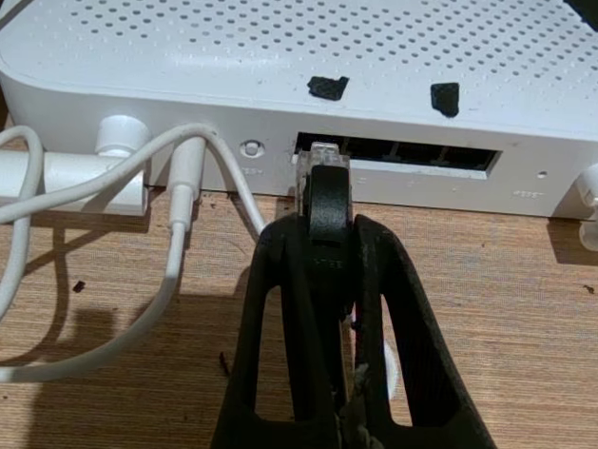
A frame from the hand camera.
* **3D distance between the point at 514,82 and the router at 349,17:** 4.8 centimeters
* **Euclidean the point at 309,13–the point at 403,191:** 5.6 centimeters
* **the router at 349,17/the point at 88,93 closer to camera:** the point at 88,93
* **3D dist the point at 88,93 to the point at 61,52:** 1.5 centimeters
